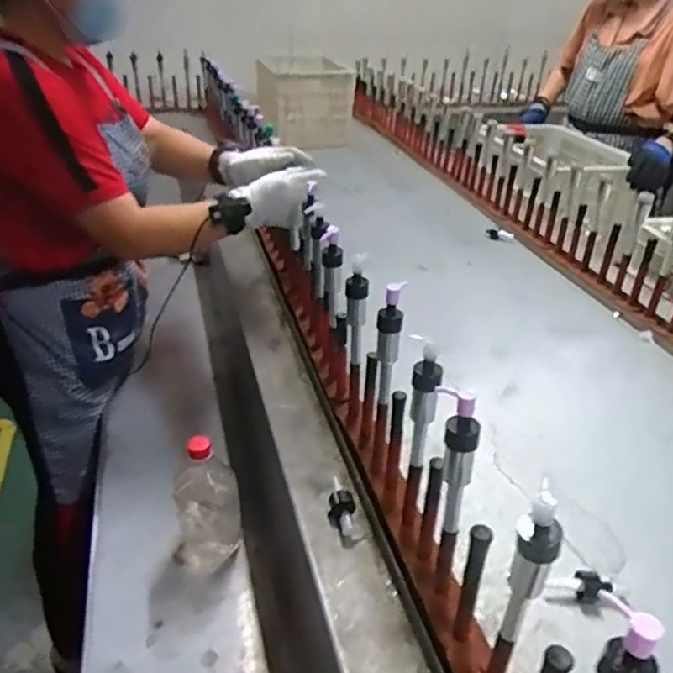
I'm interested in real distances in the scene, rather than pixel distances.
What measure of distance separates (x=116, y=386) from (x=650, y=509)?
90.6cm

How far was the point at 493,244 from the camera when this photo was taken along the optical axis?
1457 millimetres

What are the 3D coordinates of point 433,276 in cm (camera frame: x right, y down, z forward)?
(20.7, -12.9, 130.2)

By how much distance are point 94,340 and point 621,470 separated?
0.868 m

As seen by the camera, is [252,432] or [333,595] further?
[252,432]

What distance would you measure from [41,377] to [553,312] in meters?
0.965

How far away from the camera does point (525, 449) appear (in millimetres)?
883

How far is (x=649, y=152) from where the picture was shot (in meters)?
1.630

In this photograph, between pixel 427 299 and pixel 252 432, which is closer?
pixel 252 432

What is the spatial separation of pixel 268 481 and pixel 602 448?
0.515 metres

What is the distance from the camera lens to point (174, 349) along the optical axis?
1.353 meters

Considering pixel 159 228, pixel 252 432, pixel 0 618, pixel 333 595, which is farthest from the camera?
pixel 0 618

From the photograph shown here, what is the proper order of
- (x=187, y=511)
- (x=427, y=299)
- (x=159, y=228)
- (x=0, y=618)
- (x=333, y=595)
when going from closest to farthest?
(x=333, y=595), (x=187, y=511), (x=159, y=228), (x=427, y=299), (x=0, y=618)

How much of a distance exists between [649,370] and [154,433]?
878mm

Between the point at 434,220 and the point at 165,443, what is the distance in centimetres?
87.3

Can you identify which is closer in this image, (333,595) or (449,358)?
(333,595)

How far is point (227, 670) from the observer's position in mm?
748

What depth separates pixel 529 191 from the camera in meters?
1.468

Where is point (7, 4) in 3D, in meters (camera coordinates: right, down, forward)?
(-0.443, -0.447, 0.817)

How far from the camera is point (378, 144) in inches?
77.91

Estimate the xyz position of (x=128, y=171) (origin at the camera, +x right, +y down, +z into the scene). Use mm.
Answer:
(-324, -257, 948)

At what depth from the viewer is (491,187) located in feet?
5.225

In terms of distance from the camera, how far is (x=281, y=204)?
1033 millimetres
